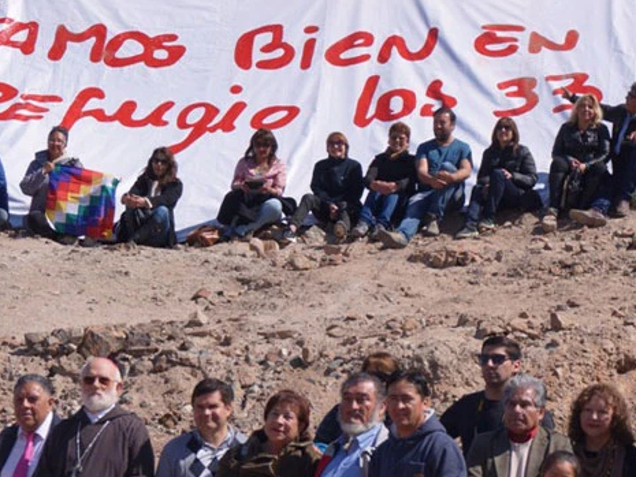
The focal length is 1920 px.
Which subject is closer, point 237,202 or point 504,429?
point 504,429

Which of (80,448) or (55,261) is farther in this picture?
(55,261)

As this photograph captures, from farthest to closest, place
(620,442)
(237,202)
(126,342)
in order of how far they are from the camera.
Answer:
(237,202)
(126,342)
(620,442)

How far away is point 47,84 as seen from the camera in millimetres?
15134

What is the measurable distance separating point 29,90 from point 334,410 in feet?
23.5

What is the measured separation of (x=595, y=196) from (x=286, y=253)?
2215mm

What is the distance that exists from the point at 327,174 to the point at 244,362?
8.88ft

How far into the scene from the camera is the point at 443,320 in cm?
1168

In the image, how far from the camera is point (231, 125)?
14.7m

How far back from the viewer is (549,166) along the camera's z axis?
1403 centimetres

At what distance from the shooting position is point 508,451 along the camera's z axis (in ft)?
26.4

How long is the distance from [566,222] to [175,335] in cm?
324

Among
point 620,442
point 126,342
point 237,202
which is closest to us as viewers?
point 620,442

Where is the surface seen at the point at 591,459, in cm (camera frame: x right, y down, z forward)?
(115, 93, 805)

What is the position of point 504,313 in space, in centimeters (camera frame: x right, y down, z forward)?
(113, 46, 1170)

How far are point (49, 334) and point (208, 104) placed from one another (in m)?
3.56

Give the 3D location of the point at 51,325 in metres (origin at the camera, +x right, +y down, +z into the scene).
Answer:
(-1.68, 0.55, 12.10)

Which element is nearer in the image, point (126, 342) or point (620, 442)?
point (620, 442)

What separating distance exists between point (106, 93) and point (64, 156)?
41.3 inches

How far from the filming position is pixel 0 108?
1493 cm

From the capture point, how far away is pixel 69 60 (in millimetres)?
15278

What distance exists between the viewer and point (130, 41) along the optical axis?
1539cm

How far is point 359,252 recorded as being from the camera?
1328 cm
